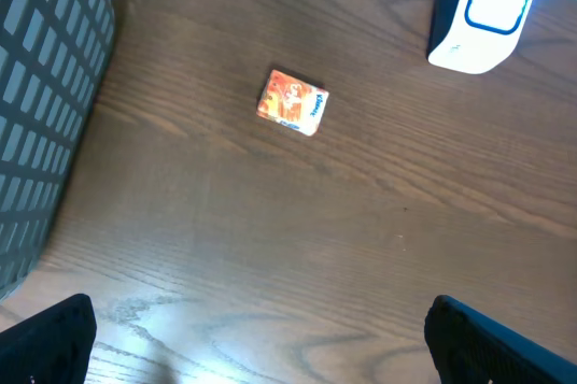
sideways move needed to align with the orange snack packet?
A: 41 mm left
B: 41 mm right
B
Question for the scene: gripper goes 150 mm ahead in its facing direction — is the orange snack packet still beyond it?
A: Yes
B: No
A
